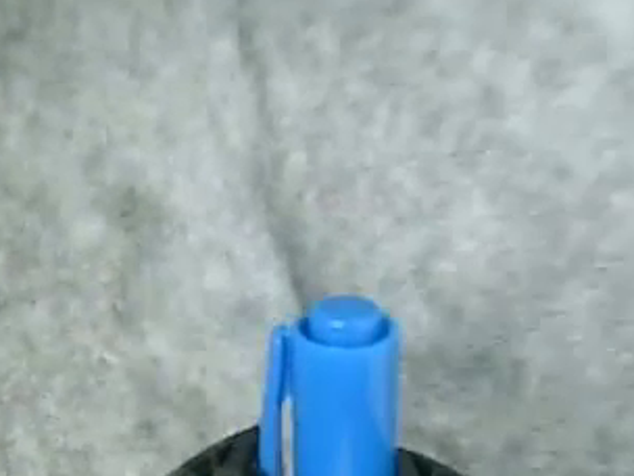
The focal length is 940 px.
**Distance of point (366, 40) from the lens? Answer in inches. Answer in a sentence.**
I'd say 6.4 in.

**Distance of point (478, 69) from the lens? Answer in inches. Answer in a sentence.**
I'd say 6.5 in.

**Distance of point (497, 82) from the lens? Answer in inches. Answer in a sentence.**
I'd say 6.5 in.

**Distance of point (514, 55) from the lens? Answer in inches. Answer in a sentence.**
I'd say 6.5 in.

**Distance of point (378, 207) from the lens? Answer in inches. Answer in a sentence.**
I'd say 6.5 in.

